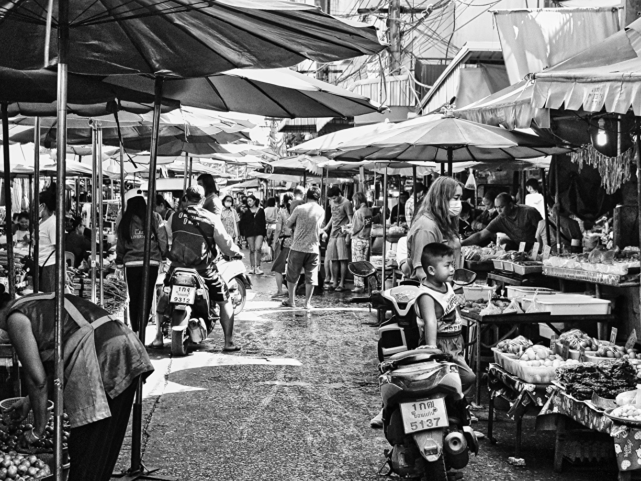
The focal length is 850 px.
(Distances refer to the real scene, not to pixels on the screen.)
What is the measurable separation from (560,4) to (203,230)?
10.5 metres

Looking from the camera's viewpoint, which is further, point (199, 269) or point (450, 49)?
point (450, 49)

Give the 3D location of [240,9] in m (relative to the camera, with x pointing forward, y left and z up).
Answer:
(4.03, 0.38, 1.10)

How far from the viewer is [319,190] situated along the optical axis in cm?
3088

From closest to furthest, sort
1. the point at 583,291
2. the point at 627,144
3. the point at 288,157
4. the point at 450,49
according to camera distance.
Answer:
1. the point at 627,144
2. the point at 583,291
3. the point at 288,157
4. the point at 450,49

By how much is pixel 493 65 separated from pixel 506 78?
422mm

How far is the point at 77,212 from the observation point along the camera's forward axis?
1845 centimetres

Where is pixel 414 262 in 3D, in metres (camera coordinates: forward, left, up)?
(8.11, -0.90, -0.21)

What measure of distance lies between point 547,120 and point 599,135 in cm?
207

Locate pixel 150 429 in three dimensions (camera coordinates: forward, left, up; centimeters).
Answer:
(774, 155, -173)

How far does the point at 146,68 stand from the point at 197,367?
573 cm

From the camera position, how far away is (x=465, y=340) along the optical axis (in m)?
9.27

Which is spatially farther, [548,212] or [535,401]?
[548,212]

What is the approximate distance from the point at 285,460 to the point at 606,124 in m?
4.91

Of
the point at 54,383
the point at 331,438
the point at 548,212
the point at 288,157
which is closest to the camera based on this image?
the point at 54,383

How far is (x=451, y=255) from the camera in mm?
6294

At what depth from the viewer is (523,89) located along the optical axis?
318 inches

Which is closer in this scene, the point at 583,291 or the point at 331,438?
the point at 331,438

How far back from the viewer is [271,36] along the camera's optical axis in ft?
15.8

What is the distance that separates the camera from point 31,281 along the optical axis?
13949 mm

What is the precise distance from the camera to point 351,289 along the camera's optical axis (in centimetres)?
1986

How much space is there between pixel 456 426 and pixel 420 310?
0.87 meters

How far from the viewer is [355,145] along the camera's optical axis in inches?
385
